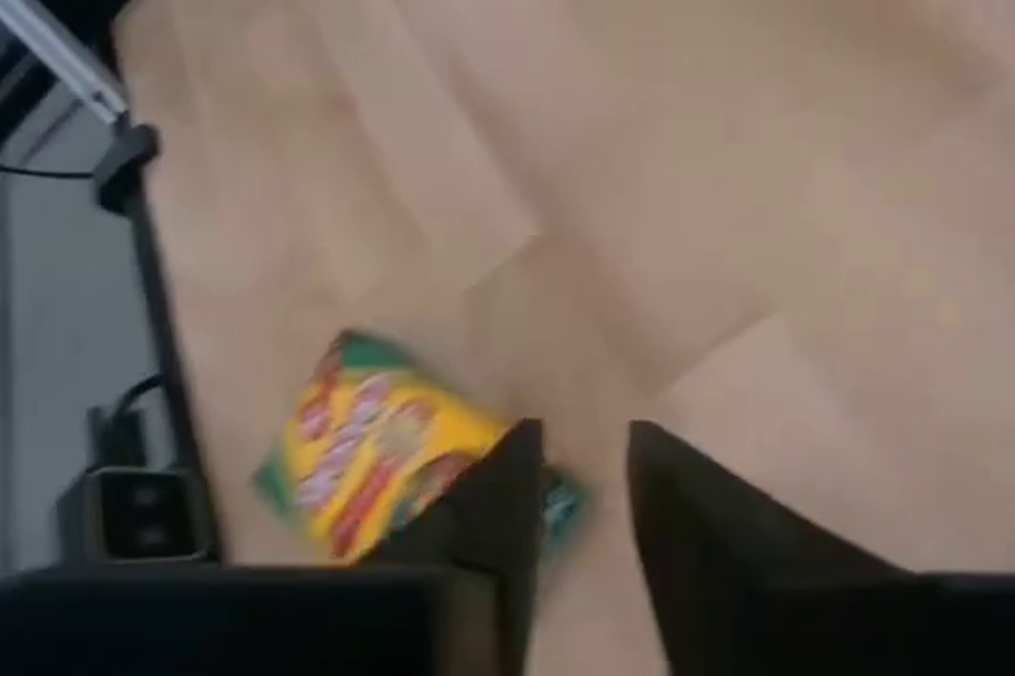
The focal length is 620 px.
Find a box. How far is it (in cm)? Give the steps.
Pixel: (381, 449)
Edge pixels: (311, 539), (427, 375)
Span in pixels = sqrt((427 - 311)^2 + (539 - 375)^2) = 201 px
Real span ≈ 7.1 cm
Depth = focal length * real span / span in pixels = 620 * 7.1 / 201 = 21.9 cm
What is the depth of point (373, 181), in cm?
28.9
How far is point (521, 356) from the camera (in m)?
0.228
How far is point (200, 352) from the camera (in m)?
0.317
